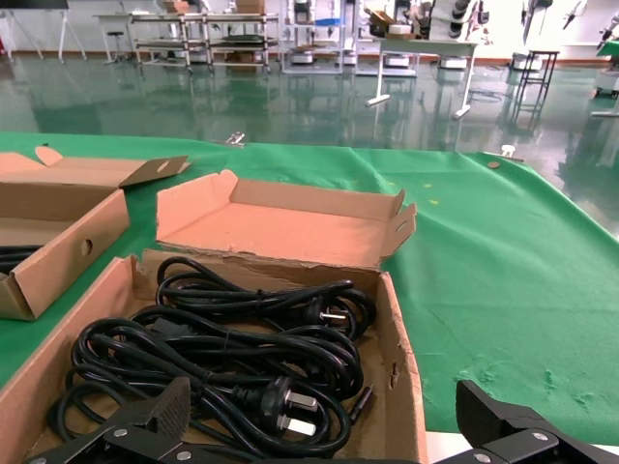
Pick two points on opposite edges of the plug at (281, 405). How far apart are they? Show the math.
True span ≈ 4.9 cm
Edge pixels: (240, 403), (317, 407)
Span in the image = √((317 - 240)² + (407 - 403)²) = 77 px
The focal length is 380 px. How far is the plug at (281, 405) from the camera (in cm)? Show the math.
Depth = focal length · true span / span in the image = 380 · 4.9 / 77 = 24.2 cm
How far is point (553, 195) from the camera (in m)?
0.528
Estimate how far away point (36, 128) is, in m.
3.076
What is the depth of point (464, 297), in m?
0.359
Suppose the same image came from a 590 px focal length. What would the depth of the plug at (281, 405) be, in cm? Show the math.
Depth = focal length · true span / span in the image = 590 · 4.9 / 77 = 37.5 cm
